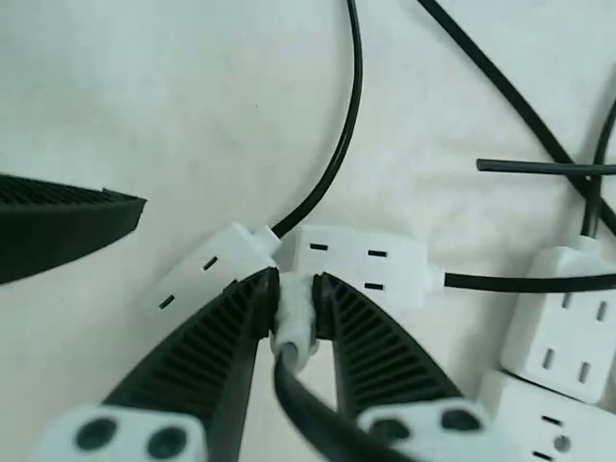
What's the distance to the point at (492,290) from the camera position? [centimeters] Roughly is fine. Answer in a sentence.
The distance between the lens and the point at (492,290) is 16 cm.
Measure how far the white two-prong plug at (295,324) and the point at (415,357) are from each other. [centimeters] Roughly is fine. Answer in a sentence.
The estimated distance from the point at (415,357) to the white two-prong plug at (295,324) is 4 cm.
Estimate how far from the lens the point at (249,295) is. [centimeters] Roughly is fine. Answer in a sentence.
From the viewpoint of this photo, the point at (249,295) is 12 cm away.
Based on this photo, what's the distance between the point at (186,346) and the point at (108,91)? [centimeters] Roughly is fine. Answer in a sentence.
The actual distance between the point at (186,346) and the point at (108,91) is close to 15 cm.
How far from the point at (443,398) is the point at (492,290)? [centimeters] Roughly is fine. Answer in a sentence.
The point at (443,398) lies at a distance from the point at (492,290) of about 9 cm.
